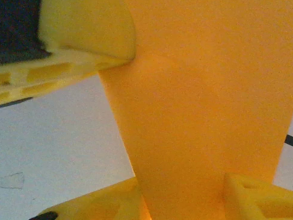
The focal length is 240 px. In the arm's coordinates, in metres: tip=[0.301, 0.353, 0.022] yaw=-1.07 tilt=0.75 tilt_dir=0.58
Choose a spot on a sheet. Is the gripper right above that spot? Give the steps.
Sheet: pixel (230, 61)
Going straight down, the gripper lands at: (187, 186)
Error right in the picture ~ 0.021 m
Error up in the picture ~ 0.055 m
Picture right, in the arm's axes = (cos(yaw), sin(yaw)) = (cos(-1.07), sin(-1.07)) = (0.480, -0.877)
Picture up, in the arm's axes = (-sin(yaw), cos(yaw)) = (0.877, 0.480)
Move = error right * picture right + error up * picture up = 0.021 * (0.480, -0.877) + 0.055 * (0.877, 0.480) = (0.058, 0.008) m
Goal = tip + move = (0.301, 0.353) + (0.058, 0.008) = (0.359, 0.361) m
Distance to move = sqrt(0.058**2 + 0.008**2) = 0.059 m
Lined up (within 0.02 m)? 0.059 >= 0.02, so no
